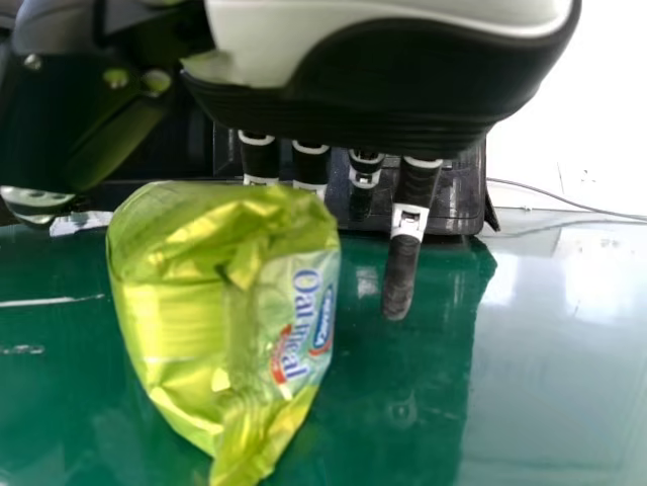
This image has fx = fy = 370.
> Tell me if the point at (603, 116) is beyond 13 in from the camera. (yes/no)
yes
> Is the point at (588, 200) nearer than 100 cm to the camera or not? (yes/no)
yes
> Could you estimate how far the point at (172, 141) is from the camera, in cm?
Roughly 54.8 cm from the viewpoint.
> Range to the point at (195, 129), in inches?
Close to 23.4 in.
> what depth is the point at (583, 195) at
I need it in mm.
It's 561 mm away.
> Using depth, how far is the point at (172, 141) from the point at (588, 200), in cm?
About 70.7 cm.
